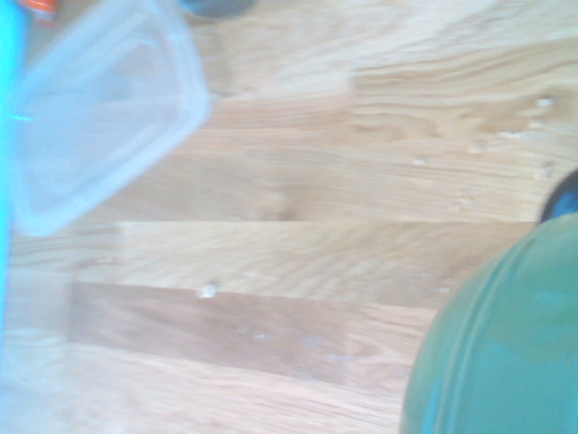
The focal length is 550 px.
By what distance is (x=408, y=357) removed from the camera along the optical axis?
310mm

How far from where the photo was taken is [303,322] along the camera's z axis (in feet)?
1.131

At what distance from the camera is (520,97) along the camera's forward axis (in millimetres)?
298

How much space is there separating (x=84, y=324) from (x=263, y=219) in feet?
0.603

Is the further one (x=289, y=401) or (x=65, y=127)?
(x=65, y=127)

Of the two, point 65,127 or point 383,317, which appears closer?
point 383,317

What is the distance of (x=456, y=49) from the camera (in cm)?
31.8

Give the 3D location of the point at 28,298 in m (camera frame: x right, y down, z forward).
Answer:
(-0.227, 0.075, 0.478)

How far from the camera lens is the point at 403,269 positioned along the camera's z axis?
12.52 inches

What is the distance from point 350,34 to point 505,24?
9.3cm

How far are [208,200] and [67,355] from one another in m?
0.182

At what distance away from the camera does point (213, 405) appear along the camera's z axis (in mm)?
370

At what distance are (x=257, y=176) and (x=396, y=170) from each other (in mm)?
98

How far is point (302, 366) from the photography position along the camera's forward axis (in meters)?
0.342

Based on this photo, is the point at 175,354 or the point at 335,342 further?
the point at 175,354

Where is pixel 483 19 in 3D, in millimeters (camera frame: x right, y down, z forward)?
(109, -109, 313)

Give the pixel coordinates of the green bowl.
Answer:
(506,352)

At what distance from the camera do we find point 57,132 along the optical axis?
1.573ft
